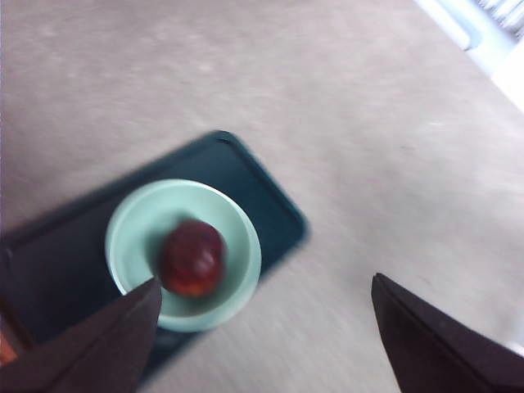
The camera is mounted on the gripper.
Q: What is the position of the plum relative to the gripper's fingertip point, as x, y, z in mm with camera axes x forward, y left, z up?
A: 191, 65, -15
